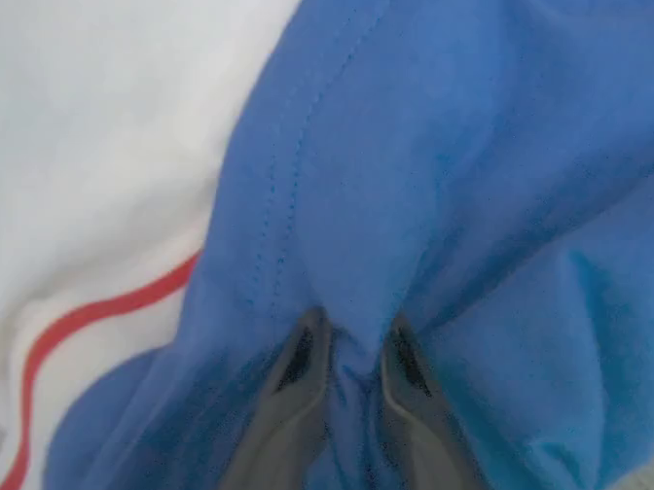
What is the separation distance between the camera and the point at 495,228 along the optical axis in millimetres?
105

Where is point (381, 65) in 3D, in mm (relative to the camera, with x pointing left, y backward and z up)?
(-12, -105, 38)

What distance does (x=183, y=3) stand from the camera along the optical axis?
114 mm

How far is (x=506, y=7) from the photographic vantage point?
111mm

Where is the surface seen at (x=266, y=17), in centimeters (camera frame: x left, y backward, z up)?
(1.4, -11.4, 5.2)

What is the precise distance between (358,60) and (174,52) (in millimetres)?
42

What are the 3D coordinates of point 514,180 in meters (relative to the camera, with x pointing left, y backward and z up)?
(-0.042, -0.108, 0.014)

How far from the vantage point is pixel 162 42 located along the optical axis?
113 mm

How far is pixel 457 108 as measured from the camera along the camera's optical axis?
10.8 cm

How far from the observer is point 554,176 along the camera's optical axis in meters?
0.10

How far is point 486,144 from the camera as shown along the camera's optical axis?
11.2cm

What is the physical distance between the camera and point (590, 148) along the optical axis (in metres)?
0.11

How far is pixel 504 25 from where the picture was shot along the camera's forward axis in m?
0.11
